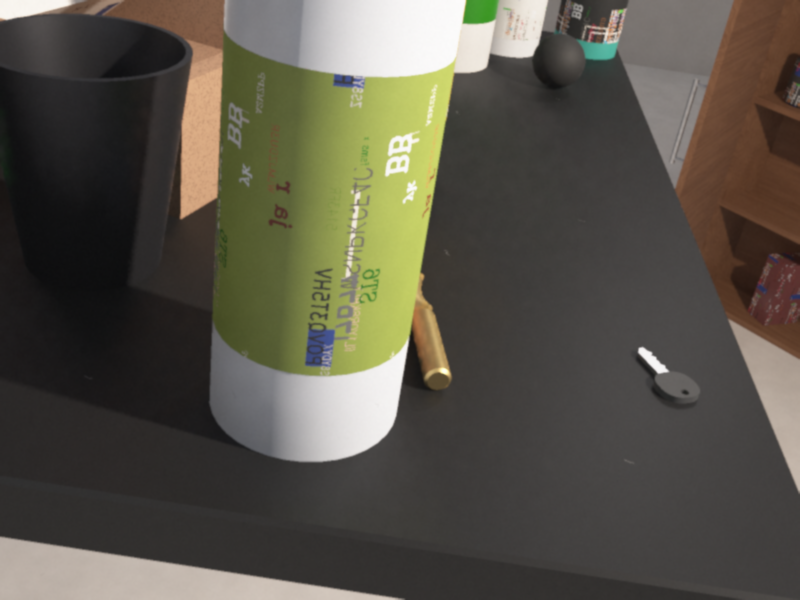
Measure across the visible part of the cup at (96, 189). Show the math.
True size ≈ 12.8 cm
Opposite edges: (96, 15), (96, 290)
Size in pixels = 290 − 15 = 275 px
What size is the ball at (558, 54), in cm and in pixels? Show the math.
True size ≈ 4.1 cm
Opposite edges: (558, 34), (558, 87)
Size in pixels = 87 − 34 = 53 px
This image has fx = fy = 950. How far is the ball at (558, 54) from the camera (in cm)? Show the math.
Distance from the camera = focal length × true size ÷ size in pixels = 950 × 4.1 ÷ 53 = 73.5 cm
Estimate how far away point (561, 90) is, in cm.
78.1
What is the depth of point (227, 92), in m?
0.305
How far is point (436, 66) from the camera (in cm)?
29.5
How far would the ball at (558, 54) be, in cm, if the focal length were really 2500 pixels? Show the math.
Distance from the camera = focal length × true size ÷ size in pixels = 2500 × 4.1 ÷ 53 = 193.4 cm
